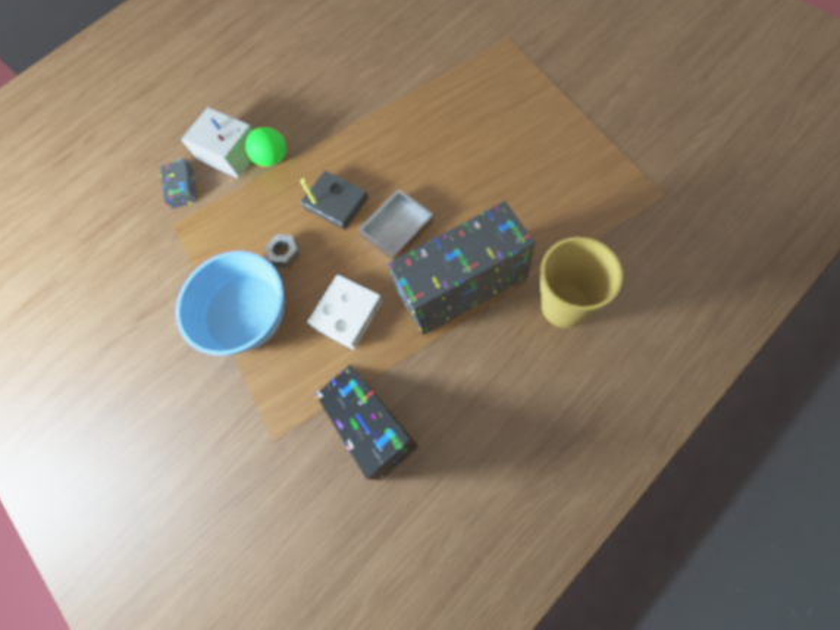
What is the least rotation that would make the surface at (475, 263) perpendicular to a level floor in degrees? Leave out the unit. 89
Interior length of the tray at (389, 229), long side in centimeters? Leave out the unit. 7
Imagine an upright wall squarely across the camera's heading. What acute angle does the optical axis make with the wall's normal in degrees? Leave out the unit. 71
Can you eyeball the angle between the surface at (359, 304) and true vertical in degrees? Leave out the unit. 89
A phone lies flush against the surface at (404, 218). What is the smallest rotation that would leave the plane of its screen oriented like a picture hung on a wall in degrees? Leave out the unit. 90
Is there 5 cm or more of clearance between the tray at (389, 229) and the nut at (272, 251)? Yes
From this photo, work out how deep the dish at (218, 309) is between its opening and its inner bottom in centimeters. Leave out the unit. 4
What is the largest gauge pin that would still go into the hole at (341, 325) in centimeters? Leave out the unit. 2
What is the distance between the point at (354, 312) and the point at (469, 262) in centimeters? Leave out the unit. 17
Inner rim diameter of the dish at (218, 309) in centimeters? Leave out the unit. 13
